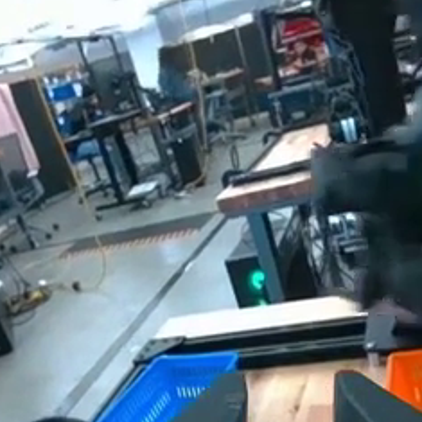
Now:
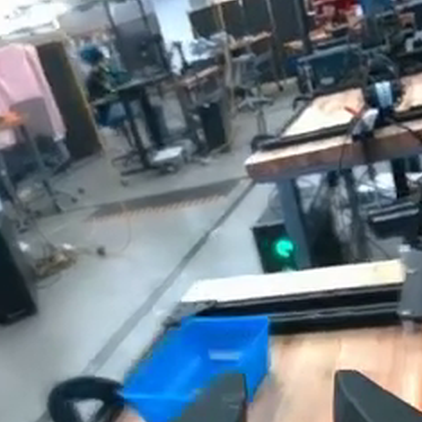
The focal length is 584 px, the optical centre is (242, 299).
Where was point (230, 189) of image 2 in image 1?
[204, 223]
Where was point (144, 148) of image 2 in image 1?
[118, 183]
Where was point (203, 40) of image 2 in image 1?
[176, 77]
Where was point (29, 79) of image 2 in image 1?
[3, 117]
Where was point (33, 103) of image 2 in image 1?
[6, 140]
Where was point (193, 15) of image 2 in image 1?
[165, 53]
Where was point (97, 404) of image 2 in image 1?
out of view
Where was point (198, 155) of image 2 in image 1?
[172, 189]
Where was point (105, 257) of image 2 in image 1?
[80, 292]
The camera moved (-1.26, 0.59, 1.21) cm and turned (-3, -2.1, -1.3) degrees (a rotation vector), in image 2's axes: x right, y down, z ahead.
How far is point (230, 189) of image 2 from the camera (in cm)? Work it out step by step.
Same point in image 1: (204, 223)
Lens distortion: small
Without the rotation = (204, 223) rotated by (3, 2.1, 1.3) degrees = (227, 191)
Disparity in x = 227 - 230 = -3 px, too small to triangulate
Estimated depth ~ 484.1 cm
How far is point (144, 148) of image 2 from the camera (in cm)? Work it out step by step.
Same point in image 1: (118, 183)
Lens distortion: small
Without the rotation = (118, 183) rotated by (3, 2.1, 1.3) degrees = (142, 149)
Disparity in x = 142 - 144 = -2 px, too small to triangulate
Estimated depth ~ 584.3 cm
